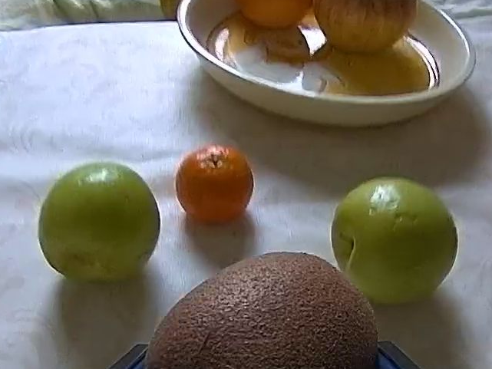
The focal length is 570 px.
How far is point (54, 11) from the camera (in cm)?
72.5
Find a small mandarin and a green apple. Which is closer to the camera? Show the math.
Small mandarin: pixel (215, 183), depth ≈ 25.7 cm
Green apple: pixel (98, 220), depth ≈ 21.6 cm
Depths: 21.6 < 25.7
Closer to the camera: green apple
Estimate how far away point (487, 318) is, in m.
0.245
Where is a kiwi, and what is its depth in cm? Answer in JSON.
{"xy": [260, 366], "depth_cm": 11.5}
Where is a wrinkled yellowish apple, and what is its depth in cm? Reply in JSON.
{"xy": [364, 0], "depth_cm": 33.9}
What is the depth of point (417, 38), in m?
0.403
